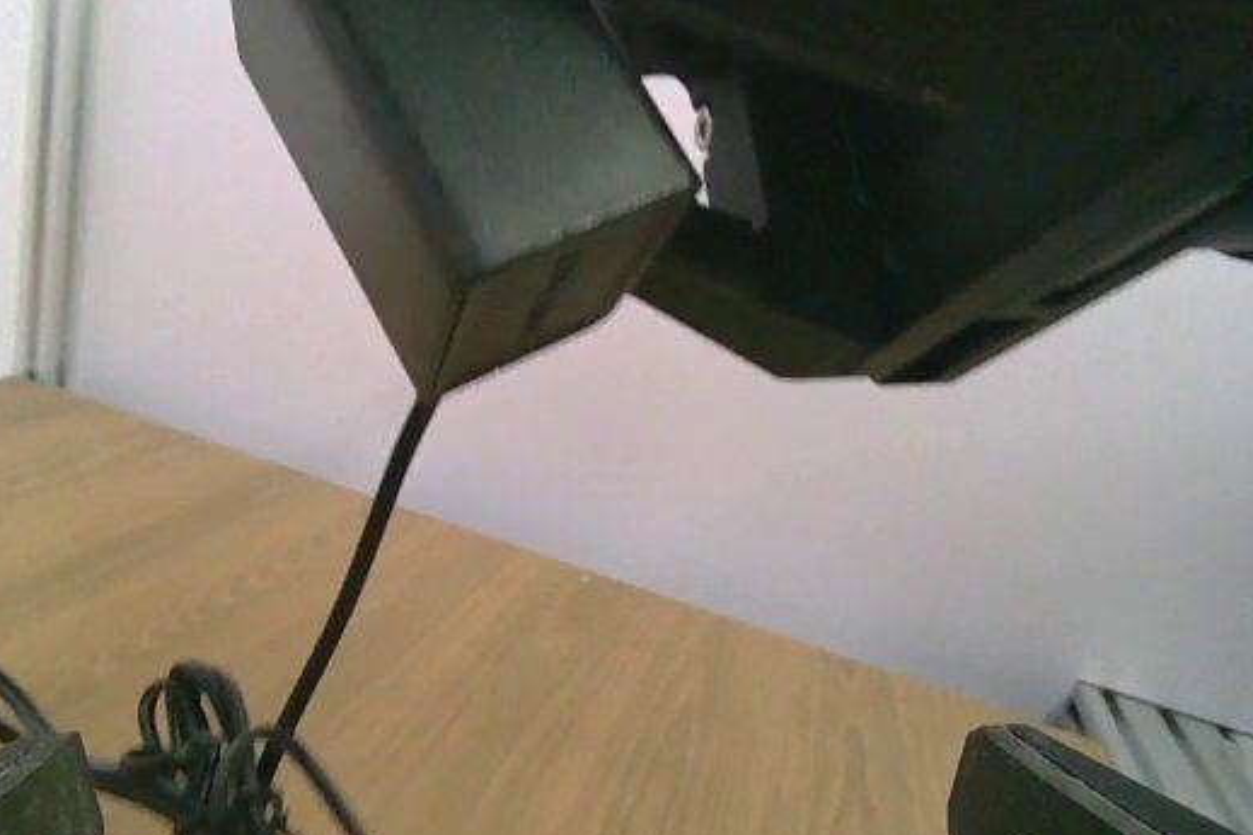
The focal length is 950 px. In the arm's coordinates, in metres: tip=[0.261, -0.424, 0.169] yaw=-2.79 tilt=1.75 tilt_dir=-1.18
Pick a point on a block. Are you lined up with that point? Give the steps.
Block: pixel (472, 129)
Spot straight below the gripper: (524, 793)
Gap right in the picture: about -0.016 m
Gap up in the picture: about 0.002 m
Picture right, in the arm's axes = (cos(yaw), sin(yaw)) = (cos(-2.79), sin(-2.79)) = (-0.939, -0.344)
Picture up, in the arm's axes = (-sin(yaw), cos(yaw)) = (0.344, -0.939)
Move = gap right * picture right + gap up * picture up = -0.016 * (-0.939, -0.344) + 0.002 * (0.344, -0.939) = (0.016, 0.004) m
Goal = tip + move = (0.261, -0.424) + (0.016, 0.004) = (0.277, -0.420) m
Distance to move = sqrt(0.016^2 + 0.004^2) = 0.016 m
Lined up (within 0.02 m)? 0.016 < 0.02, so yes
